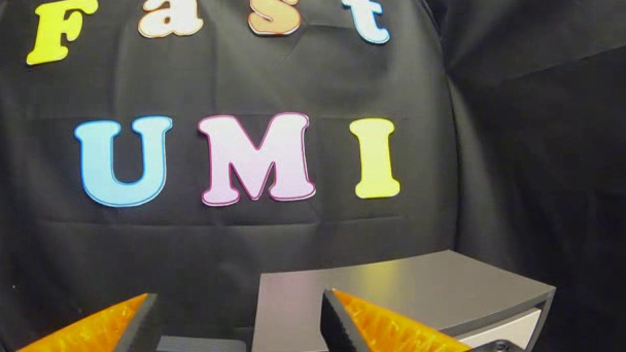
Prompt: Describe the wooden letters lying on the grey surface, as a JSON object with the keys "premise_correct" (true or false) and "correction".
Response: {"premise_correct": false, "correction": "The letters are on the black cloth backdrop, not lying on the grey surface."}

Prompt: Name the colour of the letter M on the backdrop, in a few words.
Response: Pale pink or lilac

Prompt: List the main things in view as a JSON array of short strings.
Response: ["black cloth backdrop", "colourful cut-out letters", "grey box-like furniture", "gripper fingers"]

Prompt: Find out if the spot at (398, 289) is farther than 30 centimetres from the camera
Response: Yes

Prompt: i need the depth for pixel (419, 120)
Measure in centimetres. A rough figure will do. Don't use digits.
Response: One hundred fifteen centimetres

